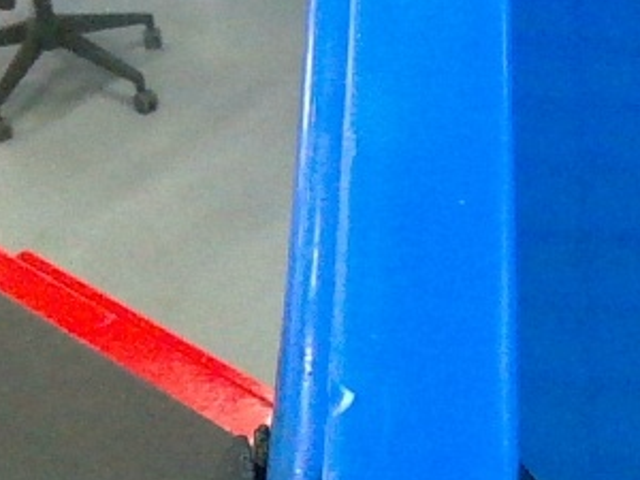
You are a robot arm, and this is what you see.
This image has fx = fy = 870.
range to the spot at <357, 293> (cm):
7.4
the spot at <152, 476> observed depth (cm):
41.1
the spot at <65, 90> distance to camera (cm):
213.9
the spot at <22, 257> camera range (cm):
60.8
